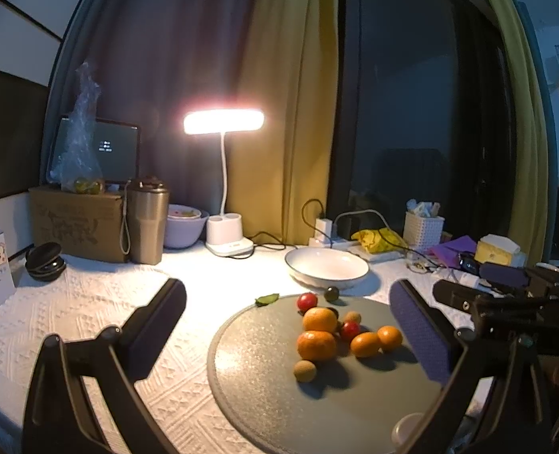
Prompt: Depth estimate for the empty white bowl seen at (326, 267), please. Give it in inches.
Response: 20.9

Prompt: Could you estimate how far the surface at (372, 28) is from the camera (inches)?
Response: 24.4

Prompt: From this vantage point, how far off is the round grey mat seen at (272, 402) (inches)?
Response: 7.5

Prompt: Find the distance between the surface at (119, 285) and the camera. Give it in inches.
Response: 13.5

